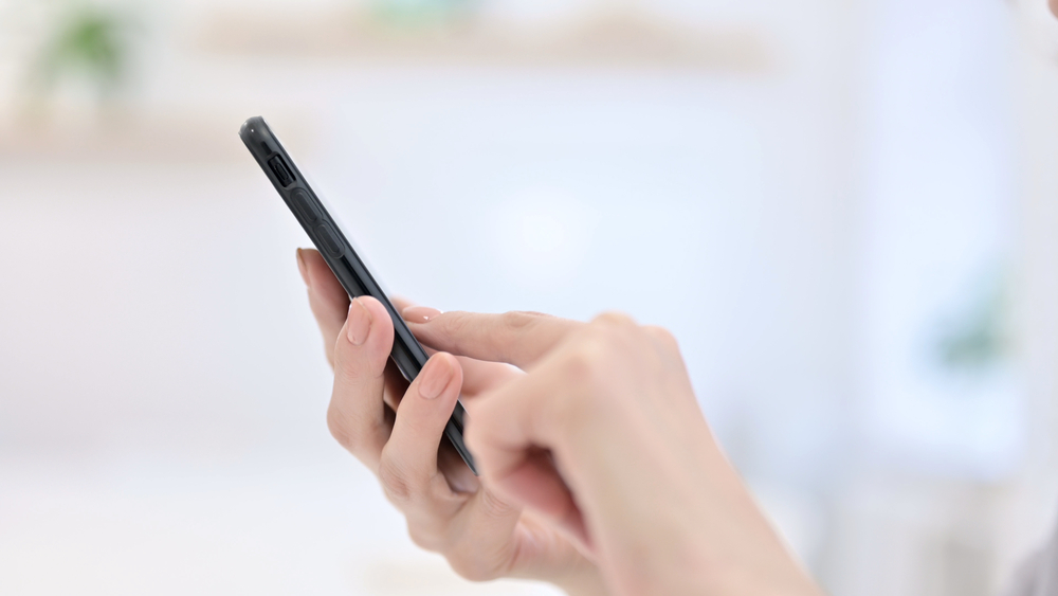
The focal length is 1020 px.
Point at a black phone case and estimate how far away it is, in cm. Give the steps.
Pixel: (341, 256)
Edge pixels: (249, 120), (474, 472)
Span in pixels = sqrt((474 - 249)^2 + (472 - 120)^2) = 418 px
True span ≈ 14.3 cm
Depth = focal length * true span / span in pixels = 1020 * 14.3 / 418 = 34.9 cm
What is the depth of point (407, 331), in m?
0.35
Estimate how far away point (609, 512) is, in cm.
23.0
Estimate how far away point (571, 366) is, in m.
0.23
